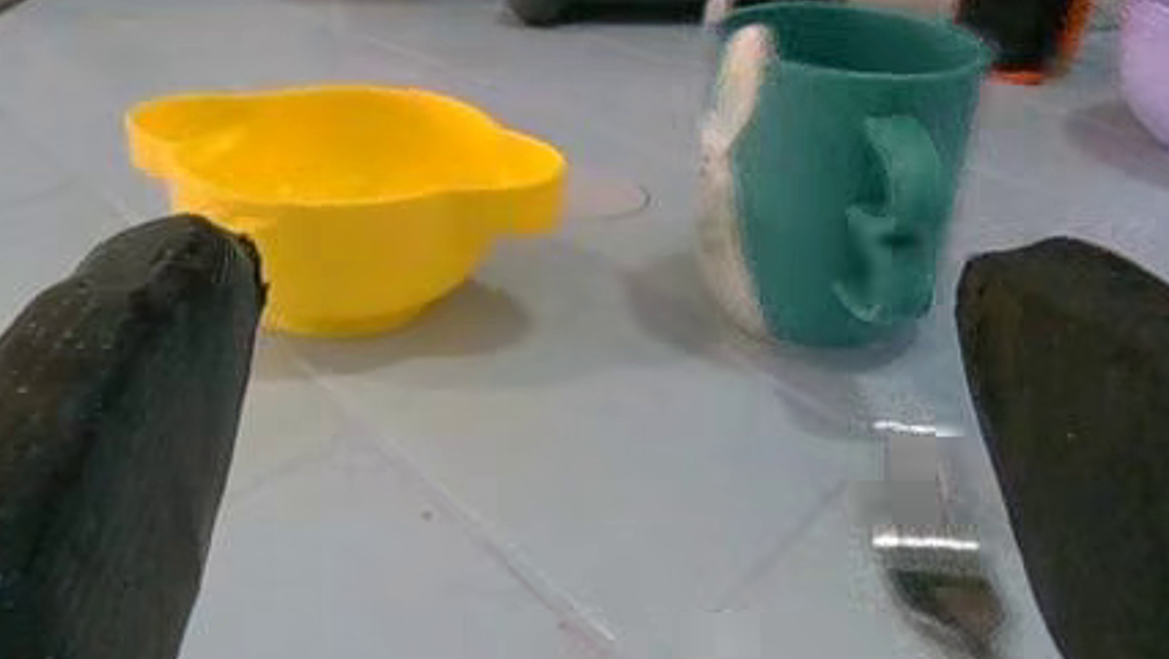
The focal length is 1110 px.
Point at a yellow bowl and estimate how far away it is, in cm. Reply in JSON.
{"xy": [322, 155], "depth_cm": 39.3}
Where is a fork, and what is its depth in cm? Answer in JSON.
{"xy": [926, 545], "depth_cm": 25.3}
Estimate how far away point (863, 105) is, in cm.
29.0
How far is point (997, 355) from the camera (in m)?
0.096
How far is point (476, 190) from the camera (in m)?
0.312
